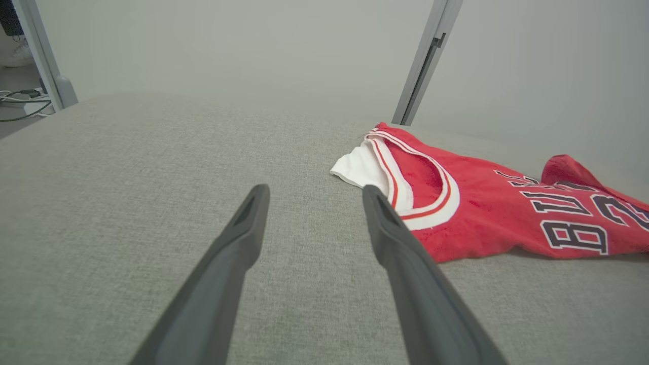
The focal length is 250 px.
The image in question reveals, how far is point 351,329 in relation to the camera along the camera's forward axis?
0.502ft

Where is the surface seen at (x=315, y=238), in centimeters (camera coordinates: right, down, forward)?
(-0.6, 5.2, 20.0)

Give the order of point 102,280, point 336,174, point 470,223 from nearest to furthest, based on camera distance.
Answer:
point 102,280 < point 470,223 < point 336,174

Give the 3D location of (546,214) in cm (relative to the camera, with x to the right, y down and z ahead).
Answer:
(21.0, 3.8, 22.7)

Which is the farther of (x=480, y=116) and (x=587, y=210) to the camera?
(x=480, y=116)

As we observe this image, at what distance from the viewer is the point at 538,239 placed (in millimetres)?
221

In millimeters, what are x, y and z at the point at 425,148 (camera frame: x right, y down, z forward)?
(134, -34, 327)

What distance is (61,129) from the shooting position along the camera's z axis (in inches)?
11.02

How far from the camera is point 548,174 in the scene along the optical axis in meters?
0.315

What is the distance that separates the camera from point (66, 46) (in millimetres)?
634

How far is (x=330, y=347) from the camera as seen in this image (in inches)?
5.66

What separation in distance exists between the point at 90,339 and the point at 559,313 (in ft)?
1.031

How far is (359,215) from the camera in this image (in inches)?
8.96

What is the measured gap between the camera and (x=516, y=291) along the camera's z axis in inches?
7.53

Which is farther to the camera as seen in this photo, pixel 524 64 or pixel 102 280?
pixel 524 64

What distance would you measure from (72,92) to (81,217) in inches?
32.82

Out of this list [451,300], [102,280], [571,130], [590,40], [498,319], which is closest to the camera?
[451,300]

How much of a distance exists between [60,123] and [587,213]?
590mm

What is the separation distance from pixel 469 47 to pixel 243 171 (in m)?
0.691

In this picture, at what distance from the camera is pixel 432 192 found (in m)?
0.241

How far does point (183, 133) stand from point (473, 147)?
0.419 m

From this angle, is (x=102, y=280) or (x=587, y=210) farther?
(x=587, y=210)
